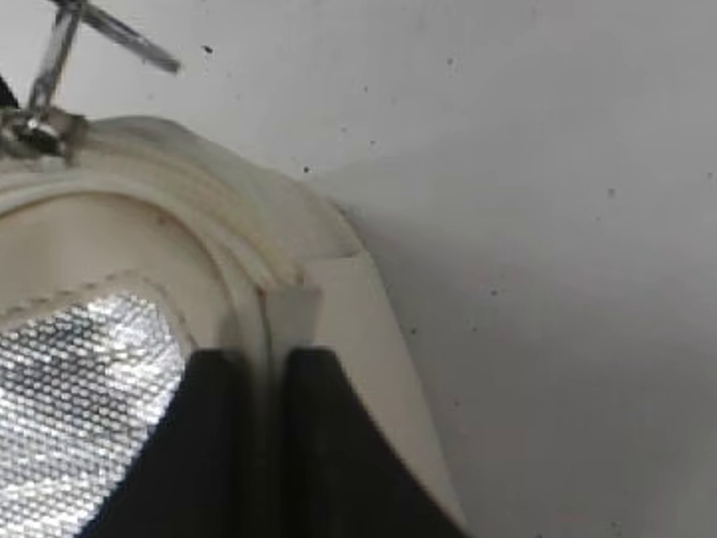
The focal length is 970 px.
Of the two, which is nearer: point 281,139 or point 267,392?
point 267,392

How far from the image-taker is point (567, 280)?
246 millimetres

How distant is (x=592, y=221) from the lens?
245 mm

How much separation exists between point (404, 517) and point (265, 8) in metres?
0.20

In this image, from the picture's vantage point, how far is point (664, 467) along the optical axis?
0.24 metres

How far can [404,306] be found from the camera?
0.828 feet

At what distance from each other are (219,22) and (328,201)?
0.185ft

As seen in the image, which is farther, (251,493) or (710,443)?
(710,443)

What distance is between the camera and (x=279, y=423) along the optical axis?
112mm

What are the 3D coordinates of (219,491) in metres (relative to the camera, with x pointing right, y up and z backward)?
(-0.013, -0.020, -0.088)

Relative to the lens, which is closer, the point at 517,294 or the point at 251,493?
the point at 251,493

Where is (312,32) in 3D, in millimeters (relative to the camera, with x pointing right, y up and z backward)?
(-12, 62, -253)

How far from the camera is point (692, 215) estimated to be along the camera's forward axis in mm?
242

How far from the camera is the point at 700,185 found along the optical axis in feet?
0.79

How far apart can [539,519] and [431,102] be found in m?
0.11

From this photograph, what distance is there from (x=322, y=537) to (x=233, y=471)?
0.64 inches

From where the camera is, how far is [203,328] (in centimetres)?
12.2

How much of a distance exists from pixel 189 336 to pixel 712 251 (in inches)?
6.27

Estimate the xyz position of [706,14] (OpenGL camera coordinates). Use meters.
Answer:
(0.082, 0.061, -0.240)

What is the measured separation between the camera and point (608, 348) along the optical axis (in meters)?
0.24
